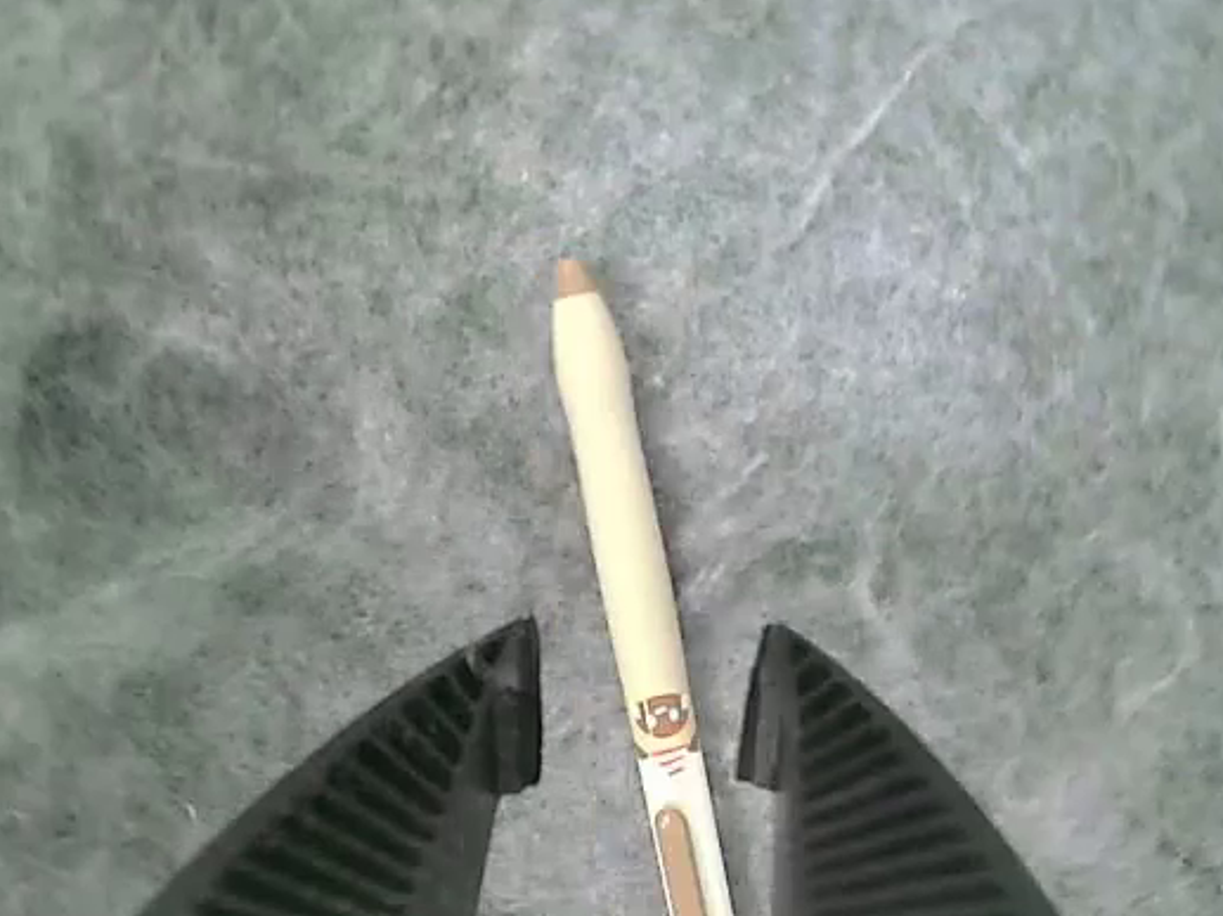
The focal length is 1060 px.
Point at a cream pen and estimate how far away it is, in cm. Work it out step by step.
Position in the image: (604, 443)
Opposite edges: (616, 665), (683, 651)
Apparent span = √((683 - 616)² + (665 - 651)²) = 68 px
Actual span ≈ 1.1 cm
Distance = focal length · actual span / apparent span = 1060 · 1.1 / 68 = 17.1 cm
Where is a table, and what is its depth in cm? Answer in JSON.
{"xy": [1042, 275], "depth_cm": 16.8}
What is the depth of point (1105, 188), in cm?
16.7
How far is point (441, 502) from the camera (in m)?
0.172
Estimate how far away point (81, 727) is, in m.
0.176
